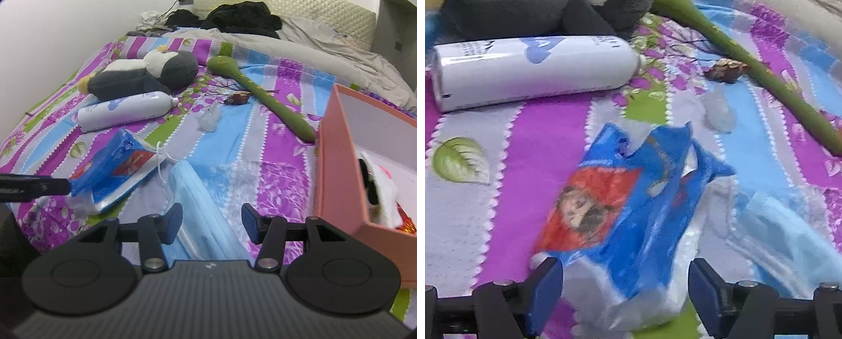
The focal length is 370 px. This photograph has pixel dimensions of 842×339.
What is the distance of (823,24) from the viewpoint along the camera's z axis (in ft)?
2.268

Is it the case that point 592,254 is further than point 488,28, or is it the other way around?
point 488,28

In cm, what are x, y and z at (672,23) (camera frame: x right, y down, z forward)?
(6.2, -22.9, 54.5)

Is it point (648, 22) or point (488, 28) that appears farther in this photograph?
point (648, 22)

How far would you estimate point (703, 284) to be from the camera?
0.119 m

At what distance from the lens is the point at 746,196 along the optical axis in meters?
0.313

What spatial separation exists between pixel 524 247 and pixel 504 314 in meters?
0.148

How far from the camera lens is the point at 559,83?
1.096ft

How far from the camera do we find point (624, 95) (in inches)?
15.66

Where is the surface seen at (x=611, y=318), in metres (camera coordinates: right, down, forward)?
(-0.011, 0.078, 0.183)

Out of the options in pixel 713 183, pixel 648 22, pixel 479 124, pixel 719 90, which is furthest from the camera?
pixel 648 22

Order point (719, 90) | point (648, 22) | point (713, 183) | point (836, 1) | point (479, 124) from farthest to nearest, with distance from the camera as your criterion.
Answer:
point (836, 1) → point (648, 22) → point (719, 90) → point (713, 183) → point (479, 124)

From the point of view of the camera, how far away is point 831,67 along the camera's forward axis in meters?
0.658

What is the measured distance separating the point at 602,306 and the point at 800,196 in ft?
0.784

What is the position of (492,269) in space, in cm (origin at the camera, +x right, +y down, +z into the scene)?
(-8.5, 5.9, 20.4)

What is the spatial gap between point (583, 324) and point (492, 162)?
0.449 ft

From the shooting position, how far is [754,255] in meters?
0.283

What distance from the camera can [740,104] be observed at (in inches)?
17.88

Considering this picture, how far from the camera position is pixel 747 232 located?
0.295 meters

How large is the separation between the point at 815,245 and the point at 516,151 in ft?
0.798

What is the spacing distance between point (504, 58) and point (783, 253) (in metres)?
0.280

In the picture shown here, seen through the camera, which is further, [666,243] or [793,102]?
[793,102]

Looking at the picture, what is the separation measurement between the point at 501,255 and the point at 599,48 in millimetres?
228
